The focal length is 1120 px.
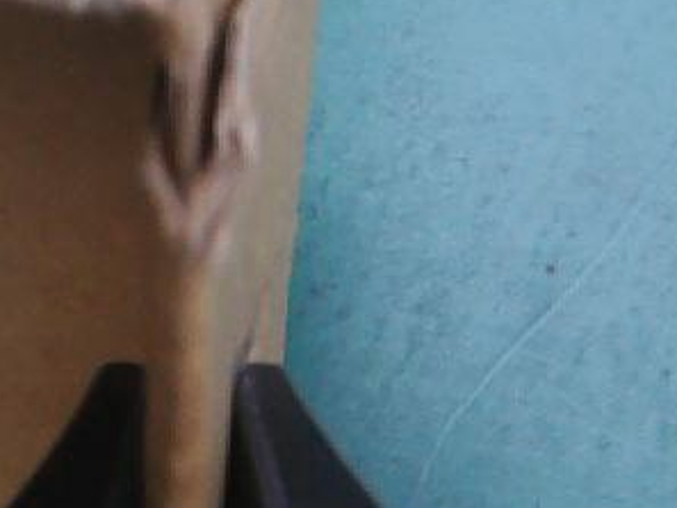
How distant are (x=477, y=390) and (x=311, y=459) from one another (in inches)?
5.75

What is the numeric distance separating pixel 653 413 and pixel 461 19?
9.2 centimetres

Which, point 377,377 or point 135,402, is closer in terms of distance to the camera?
point 135,402

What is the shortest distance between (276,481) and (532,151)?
0.168 meters

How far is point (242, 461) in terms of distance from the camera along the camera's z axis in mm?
102

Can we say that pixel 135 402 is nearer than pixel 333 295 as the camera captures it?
Yes

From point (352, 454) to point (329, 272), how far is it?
38 millimetres

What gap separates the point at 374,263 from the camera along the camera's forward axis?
0.247 m

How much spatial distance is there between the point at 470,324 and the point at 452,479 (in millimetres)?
32

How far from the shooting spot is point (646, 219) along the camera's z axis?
0.249 meters

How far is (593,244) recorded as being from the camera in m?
0.249

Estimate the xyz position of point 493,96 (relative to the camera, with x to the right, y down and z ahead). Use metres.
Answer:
(0.034, -0.035, 0.254)

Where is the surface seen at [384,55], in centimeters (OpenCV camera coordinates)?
(1.0, -4.5, 25.6)

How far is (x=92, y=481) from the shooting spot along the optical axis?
0.304 feet

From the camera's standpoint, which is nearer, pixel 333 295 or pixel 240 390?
pixel 240 390

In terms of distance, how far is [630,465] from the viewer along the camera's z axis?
0.240 meters

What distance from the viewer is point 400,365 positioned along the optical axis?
24.3 cm

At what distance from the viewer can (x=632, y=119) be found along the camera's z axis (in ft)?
0.832

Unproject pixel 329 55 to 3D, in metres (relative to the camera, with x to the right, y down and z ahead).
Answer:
(-0.002, -0.045, 0.256)

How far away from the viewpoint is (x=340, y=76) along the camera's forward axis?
25.5 centimetres

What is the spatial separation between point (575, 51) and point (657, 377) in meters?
0.071
